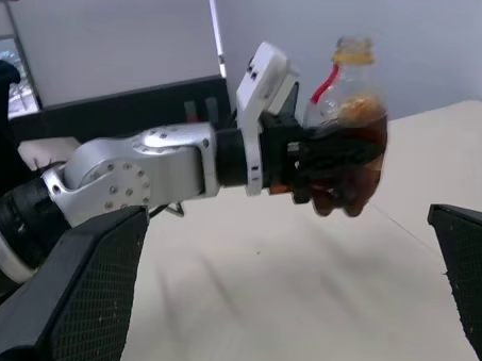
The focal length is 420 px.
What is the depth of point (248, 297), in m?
0.403
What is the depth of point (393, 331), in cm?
34.0
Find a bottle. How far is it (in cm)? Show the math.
Location: (348, 101)
Opposite edges: (303, 123), (386, 121)
Apparent span = √((386 − 303)² + (123 − 121)²) = 83 px
True span ≈ 6.1 cm
Depth = focal length × true span / apparent span = 420 × 6.1 / 83 = 30.9 cm
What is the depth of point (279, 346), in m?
0.344
